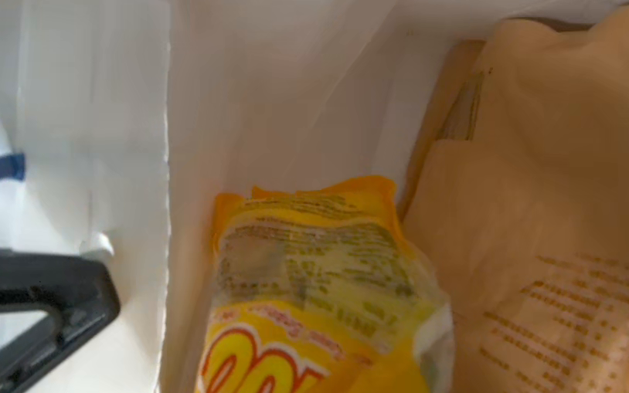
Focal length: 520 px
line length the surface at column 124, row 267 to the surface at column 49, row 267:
18 millimetres
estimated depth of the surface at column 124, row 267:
115 millimetres
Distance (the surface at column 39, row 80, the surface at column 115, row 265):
42 millimetres
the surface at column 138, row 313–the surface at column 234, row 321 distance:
31 millimetres
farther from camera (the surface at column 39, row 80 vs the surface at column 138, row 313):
the surface at column 138, row 313
